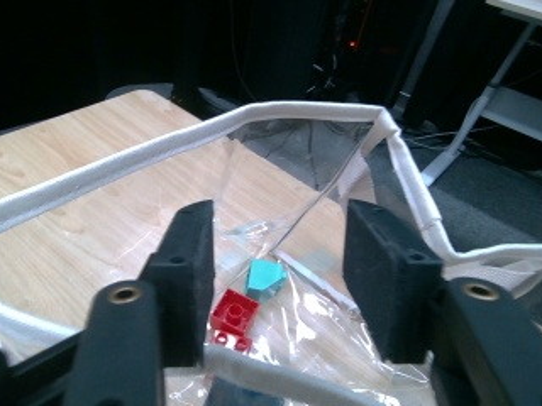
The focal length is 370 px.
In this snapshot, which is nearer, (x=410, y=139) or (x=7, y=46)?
(x=7, y=46)

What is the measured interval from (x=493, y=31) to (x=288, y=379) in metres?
1.977

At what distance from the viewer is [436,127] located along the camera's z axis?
6.598ft

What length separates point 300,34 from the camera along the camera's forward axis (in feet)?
4.813

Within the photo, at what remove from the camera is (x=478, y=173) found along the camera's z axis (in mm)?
1813

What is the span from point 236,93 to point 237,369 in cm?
169.5

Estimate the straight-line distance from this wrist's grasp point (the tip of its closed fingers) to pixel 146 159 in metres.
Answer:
0.068

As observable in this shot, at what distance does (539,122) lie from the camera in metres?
1.606

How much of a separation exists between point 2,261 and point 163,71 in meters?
1.455

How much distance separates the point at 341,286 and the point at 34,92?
1.320 metres

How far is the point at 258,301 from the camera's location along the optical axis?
31.9 centimetres

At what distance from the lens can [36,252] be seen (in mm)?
336

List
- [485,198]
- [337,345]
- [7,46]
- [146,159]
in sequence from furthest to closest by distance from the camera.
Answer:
[485,198] > [7,46] > [337,345] > [146,159]

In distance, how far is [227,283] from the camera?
334 mm

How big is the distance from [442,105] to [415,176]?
198.8 cm

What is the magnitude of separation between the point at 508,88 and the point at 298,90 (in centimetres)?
89.6

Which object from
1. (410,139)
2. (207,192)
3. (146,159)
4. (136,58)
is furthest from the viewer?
(410,139)

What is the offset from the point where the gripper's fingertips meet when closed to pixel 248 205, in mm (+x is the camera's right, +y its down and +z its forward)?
(-30, -4, 322)

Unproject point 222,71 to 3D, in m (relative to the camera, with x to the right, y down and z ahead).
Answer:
(-0.216, -0.584, 1.627)

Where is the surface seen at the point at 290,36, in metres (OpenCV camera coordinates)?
(0.077, -0.668, 1.478)

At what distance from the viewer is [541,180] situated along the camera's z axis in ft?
6.049

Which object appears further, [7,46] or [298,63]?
[298,63]

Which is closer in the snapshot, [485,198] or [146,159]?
[146,159]

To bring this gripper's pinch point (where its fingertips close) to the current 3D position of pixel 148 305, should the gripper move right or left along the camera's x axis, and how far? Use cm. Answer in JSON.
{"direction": "left", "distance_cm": 2.3}

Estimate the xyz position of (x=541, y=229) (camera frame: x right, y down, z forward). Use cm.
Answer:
(111.3, 10.9, 157.4)

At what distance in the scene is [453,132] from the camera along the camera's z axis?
6.375ft

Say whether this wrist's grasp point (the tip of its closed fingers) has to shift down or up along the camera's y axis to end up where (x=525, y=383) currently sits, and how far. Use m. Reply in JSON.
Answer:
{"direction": "down", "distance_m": 0.017}
